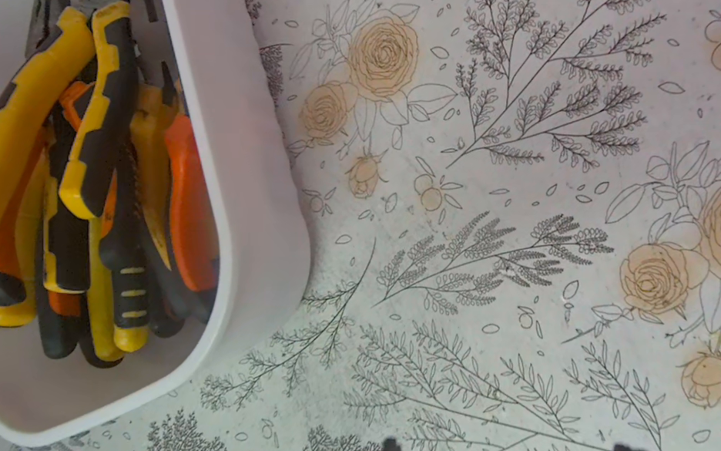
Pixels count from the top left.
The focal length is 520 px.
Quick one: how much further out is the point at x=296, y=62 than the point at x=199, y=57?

50 mm

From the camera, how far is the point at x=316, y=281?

276 mm

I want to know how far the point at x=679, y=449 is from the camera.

180 mm

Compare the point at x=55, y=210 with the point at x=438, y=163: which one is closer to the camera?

the point at x=438, y=163

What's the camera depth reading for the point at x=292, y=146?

287 mm

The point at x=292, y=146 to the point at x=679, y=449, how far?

221 mm

